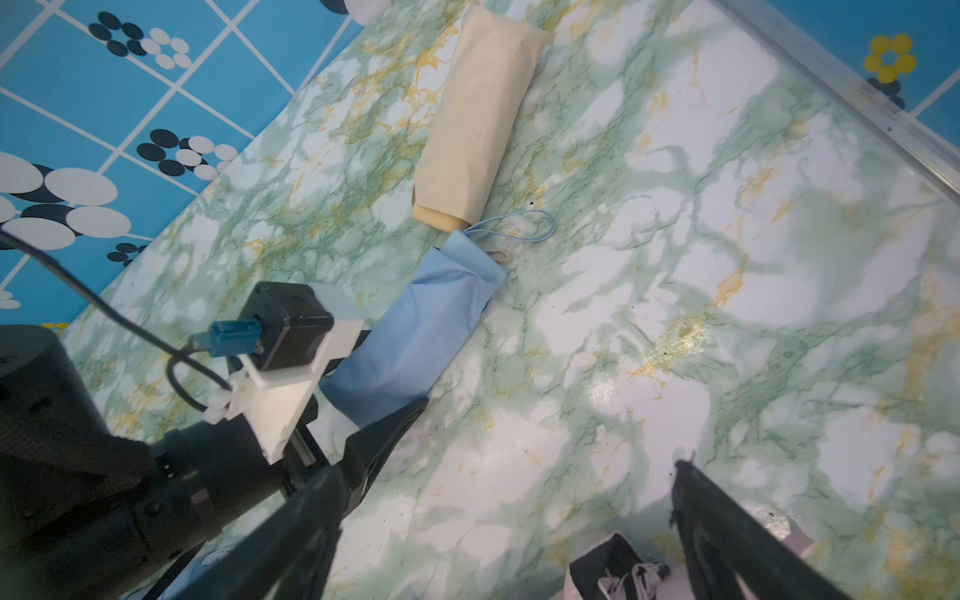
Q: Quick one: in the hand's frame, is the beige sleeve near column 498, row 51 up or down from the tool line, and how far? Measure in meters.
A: 0.131 up
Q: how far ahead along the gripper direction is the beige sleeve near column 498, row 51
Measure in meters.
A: 0.264
